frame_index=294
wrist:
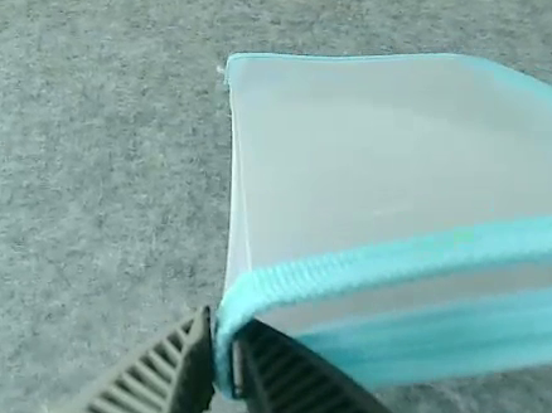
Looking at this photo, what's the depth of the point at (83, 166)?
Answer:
About 25.1 cm.
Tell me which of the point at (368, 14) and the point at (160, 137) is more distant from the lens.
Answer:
The point at (368, 14).
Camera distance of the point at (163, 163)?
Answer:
About 25.3 cm.
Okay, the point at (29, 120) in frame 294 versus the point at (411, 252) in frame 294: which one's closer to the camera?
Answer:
The point at (411, 252) in frame 294.
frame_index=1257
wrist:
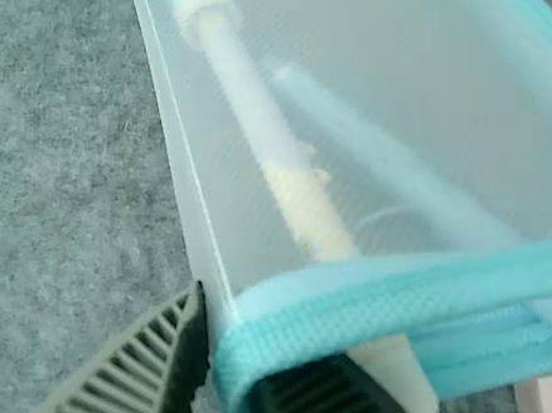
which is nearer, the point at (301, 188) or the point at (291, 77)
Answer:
The point at (301, 188).
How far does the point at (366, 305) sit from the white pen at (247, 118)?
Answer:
About 7.6 cm.
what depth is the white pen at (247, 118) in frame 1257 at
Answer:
About 16.3 cm.
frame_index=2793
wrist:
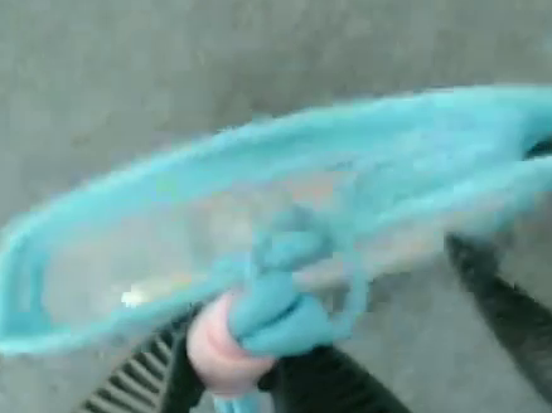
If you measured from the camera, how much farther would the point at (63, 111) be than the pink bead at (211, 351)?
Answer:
About 17.7 cm.
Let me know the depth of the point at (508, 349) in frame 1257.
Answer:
About 12.8 cm.
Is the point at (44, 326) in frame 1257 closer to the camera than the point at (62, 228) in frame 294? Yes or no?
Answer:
Yes.
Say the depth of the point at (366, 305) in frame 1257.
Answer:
About 10.6 cm.
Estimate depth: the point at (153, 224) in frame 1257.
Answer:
About 17.5 cm.
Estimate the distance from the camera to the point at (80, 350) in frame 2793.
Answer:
About 27.5 cm.
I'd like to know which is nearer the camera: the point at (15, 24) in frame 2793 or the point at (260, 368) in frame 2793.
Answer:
The point at (260, 368) in frame 2793.
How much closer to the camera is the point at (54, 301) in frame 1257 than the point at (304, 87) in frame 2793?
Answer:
12.1 cm.
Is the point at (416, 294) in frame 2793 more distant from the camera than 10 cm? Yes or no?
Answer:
Yes.
